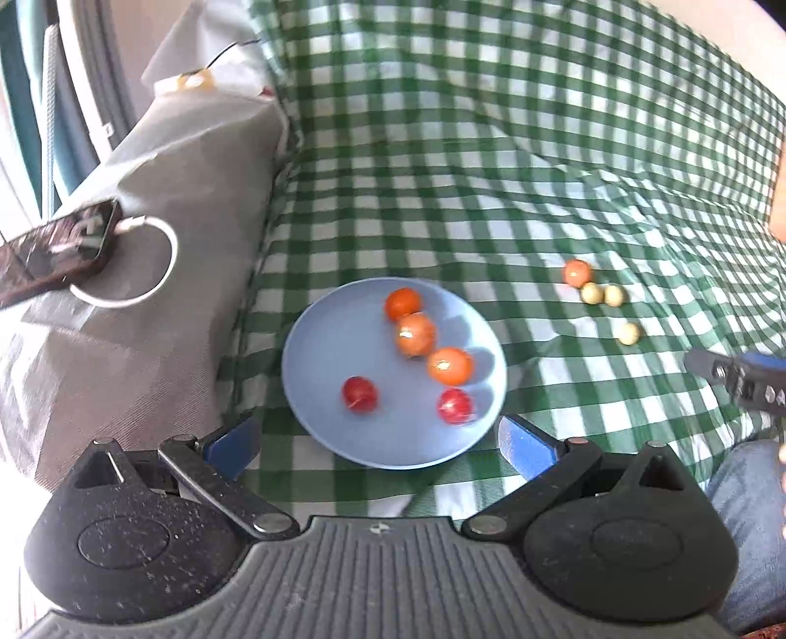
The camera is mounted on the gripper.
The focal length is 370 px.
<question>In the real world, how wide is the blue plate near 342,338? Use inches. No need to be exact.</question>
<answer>approx. 8 in</answer>
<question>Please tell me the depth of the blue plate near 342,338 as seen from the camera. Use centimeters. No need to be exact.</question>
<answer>approx. 34 cm</answer>
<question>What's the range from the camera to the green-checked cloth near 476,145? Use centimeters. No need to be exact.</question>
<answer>approx. 54 cm</answer>
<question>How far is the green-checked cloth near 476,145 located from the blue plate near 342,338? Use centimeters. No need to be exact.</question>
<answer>approx. 42 cm</answer>
